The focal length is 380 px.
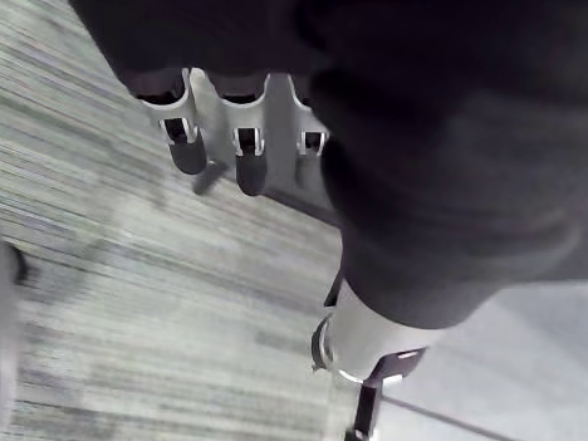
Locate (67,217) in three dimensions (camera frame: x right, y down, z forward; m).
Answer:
(-0.323, -0.002, 0.536)

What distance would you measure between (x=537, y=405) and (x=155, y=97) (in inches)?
22.89

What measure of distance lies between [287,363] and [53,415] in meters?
0.36

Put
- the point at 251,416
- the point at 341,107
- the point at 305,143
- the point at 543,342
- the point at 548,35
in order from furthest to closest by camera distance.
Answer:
the point at 251,416 > the point at 543,342 > the point at 305,143 > the point at 341,107 > the point at 548,35

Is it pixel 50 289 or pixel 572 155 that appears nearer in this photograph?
pixel 572 155

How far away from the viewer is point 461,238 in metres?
0.06

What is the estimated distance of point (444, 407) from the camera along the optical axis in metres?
0.59

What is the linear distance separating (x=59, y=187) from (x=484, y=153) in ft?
1.98

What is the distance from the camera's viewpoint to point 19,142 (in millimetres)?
524

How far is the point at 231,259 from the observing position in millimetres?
643

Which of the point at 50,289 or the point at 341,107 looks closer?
the point at 341,107

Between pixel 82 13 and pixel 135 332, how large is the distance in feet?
1.81

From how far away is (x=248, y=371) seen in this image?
628mm

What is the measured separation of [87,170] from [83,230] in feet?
0.29

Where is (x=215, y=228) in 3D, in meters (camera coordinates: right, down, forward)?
(-0.134, 0.016, 0.638)

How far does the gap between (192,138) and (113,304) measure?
46.7cm

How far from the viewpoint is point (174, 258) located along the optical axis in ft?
1.96

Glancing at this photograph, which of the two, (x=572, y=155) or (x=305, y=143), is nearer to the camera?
(x=572, y=155)

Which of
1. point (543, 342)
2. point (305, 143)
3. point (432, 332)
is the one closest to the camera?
point (432, 332)

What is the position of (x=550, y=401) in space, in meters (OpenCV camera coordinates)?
(0.331, 0.233, 0.466)

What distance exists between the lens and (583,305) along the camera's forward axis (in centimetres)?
47.4

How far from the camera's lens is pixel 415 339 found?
105mm

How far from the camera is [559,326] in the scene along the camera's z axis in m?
0.49
